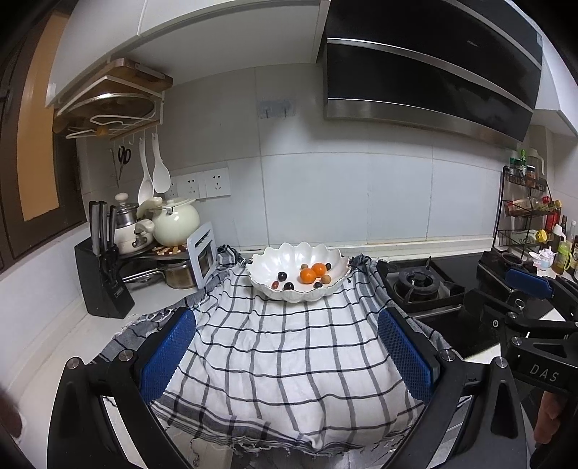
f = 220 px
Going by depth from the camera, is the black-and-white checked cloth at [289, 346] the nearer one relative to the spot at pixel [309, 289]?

yes

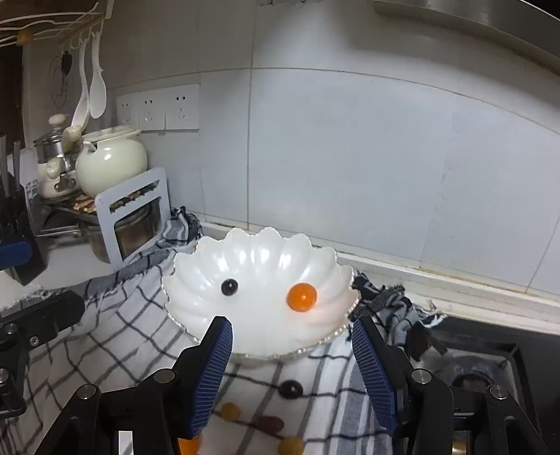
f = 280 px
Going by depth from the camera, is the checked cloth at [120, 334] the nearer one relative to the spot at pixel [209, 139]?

yes

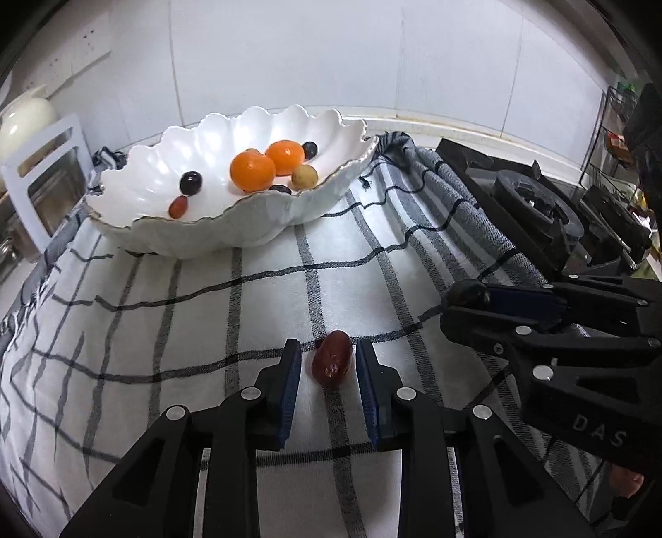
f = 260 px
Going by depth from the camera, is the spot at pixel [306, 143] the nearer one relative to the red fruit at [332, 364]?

no

